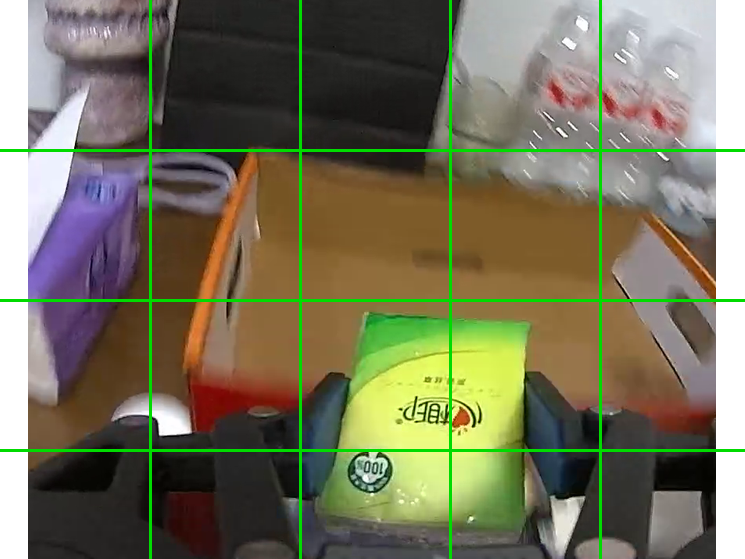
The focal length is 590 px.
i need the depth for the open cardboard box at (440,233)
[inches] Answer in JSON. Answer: {"value_in": 18}
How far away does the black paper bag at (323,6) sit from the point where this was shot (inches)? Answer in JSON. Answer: {"value_in": 18}
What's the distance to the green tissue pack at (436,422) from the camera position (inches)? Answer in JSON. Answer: {"value_in": 5}
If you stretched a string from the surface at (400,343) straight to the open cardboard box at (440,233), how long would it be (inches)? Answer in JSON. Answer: {"value_in": 12}
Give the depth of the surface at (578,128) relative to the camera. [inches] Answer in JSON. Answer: {"value_in": 23}
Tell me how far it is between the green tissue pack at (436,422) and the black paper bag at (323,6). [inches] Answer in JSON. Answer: {"value_in": 17}
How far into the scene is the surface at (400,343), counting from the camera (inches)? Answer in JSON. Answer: {"value_in": 6}
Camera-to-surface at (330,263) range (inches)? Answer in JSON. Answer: {"value_in": 17}
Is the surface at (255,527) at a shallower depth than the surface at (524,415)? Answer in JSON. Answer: {"value": true}
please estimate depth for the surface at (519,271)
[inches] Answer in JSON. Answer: {"value_in": 18}
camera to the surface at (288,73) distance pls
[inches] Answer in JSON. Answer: {"value_in": 19}
